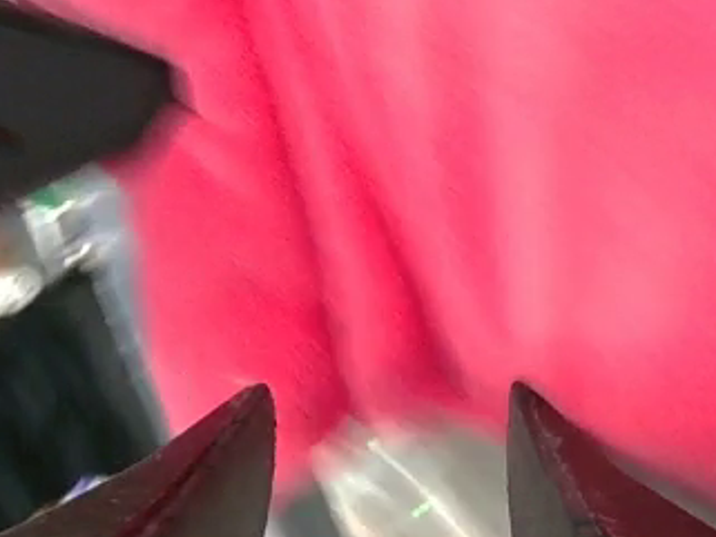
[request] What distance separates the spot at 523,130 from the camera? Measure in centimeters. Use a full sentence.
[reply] The spot at 523,130 appears at a camera distance of 12.0 centimeters.
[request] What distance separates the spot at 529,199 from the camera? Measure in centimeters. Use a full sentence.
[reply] The spot at 529,199 appears at a camera distance of 12.5 centimeters.
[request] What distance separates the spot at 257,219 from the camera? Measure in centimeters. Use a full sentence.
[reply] The spot at 257,219 appears at a camera distance of 17.0 centimeters.
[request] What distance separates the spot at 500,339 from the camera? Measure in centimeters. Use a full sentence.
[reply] The spot at 500,339 appears at a camera distance of 14.5 centimeters.
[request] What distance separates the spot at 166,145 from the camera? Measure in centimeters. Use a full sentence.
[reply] The spot at 166,145 appears at a camera distance of 17.7 centimeters.
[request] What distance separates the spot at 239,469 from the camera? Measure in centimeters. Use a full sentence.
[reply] The spot at 239,469 appears at a camera distance of 12.2 centimeters.
